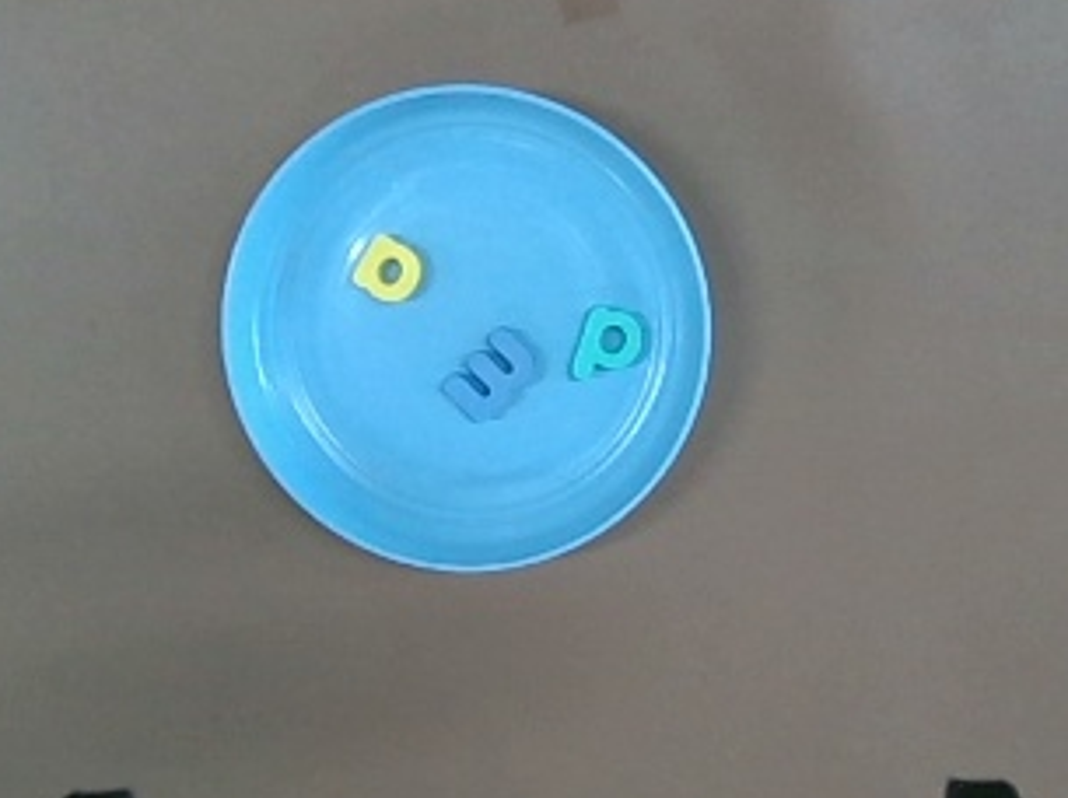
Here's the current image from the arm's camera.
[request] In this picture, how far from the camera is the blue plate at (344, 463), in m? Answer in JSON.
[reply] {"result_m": 0.568}
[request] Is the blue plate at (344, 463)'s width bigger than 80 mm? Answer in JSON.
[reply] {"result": true}
